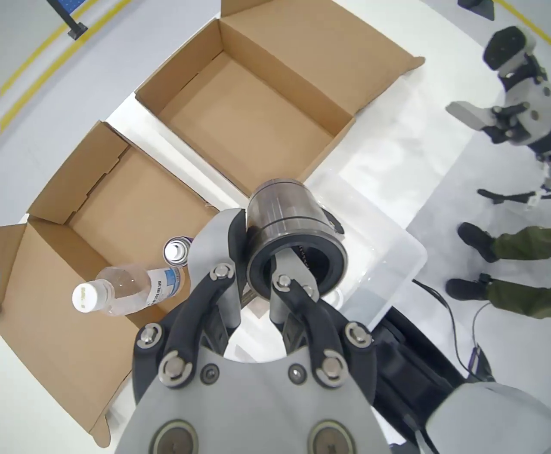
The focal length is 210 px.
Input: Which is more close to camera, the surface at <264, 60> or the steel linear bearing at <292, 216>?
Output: the steel linear bearing at <292, 216>
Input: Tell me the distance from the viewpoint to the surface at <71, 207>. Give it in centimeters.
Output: roughly 37.1 cm
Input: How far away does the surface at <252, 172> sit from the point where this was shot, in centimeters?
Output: roughly 39.2 cm
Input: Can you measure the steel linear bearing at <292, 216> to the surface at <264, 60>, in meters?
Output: roughly 0.390 m
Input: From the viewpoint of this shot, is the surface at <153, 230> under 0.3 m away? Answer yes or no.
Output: no
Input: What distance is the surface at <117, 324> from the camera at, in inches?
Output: roughly 12.2 in
